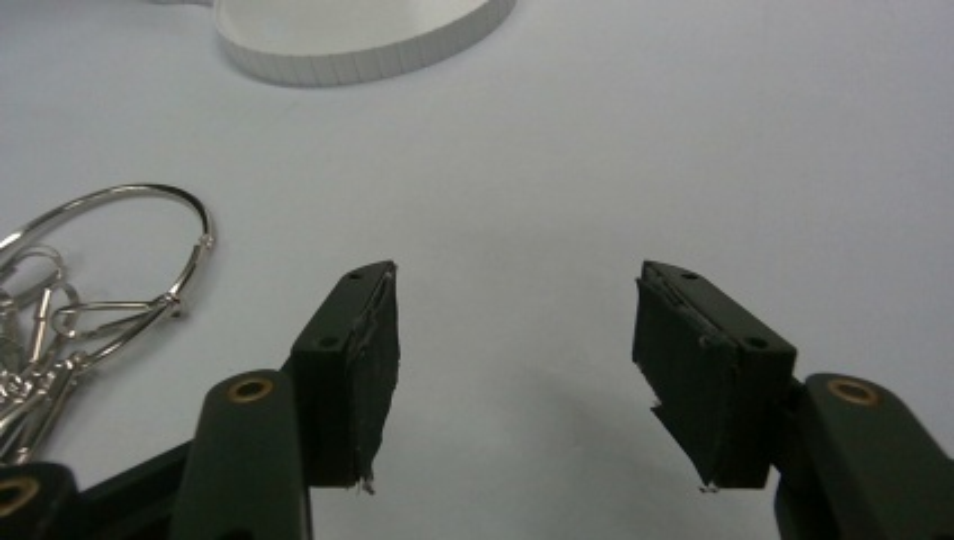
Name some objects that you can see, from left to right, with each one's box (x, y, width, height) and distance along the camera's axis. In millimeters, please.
metal ring with clips: [0, 184, 216, 187]; 153 mm
white round plastic object: [214, 0, 301, 86]; 236 mm

